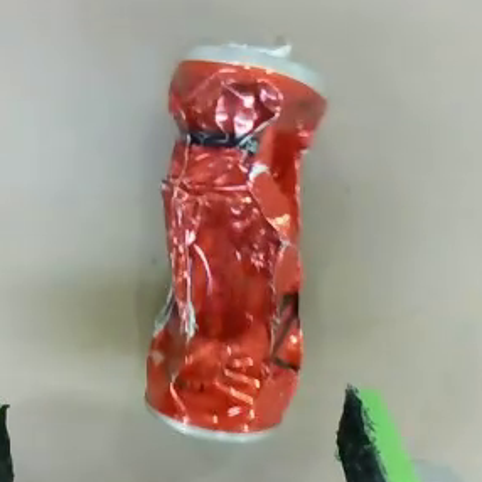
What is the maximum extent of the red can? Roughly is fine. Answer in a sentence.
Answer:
The maximum extent of the red can is roughly 12 cm.
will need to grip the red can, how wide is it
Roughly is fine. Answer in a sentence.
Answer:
Measured across, the red can comes to 4 cm.
